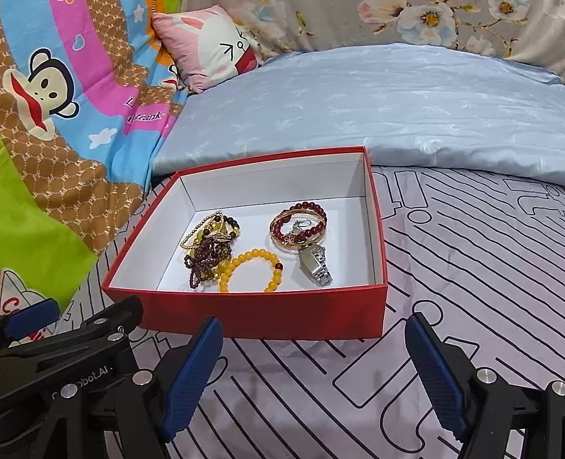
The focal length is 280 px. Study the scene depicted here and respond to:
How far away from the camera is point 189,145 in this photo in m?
0.468

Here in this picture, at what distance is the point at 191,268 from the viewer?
0.891 feet

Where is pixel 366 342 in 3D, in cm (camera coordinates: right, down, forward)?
(6.1, 8.3, 19.2)

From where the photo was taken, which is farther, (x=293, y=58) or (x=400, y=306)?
(x=293, y=58)

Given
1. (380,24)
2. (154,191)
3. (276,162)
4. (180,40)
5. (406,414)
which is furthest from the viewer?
(380,24)

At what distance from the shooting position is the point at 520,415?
43 millimetres

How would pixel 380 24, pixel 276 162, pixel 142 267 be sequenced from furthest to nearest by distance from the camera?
1. pixel 380 24
2. pixel 276 162
3. pixel 142 267

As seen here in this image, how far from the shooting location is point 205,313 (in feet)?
0.644

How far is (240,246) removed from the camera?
0.301m

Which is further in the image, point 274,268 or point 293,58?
point 293,58

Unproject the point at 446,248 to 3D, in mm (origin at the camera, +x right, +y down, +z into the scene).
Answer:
(155, 16, 238)

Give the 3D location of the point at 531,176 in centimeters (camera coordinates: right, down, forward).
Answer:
(34.0, -8.1, 27.8)

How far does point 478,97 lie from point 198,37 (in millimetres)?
826

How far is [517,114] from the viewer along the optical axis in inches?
15.25

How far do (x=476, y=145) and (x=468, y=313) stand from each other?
0.804 feet

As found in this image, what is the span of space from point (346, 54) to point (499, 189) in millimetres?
802

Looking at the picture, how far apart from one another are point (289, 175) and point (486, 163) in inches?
10.24

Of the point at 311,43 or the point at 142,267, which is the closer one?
the point at 142,267

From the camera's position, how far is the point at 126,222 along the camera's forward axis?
403 mm

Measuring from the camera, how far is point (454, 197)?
0.938ft

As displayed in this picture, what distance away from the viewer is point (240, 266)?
27.9 cm

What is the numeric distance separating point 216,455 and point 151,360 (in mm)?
105

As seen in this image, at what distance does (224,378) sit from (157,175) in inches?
15.67
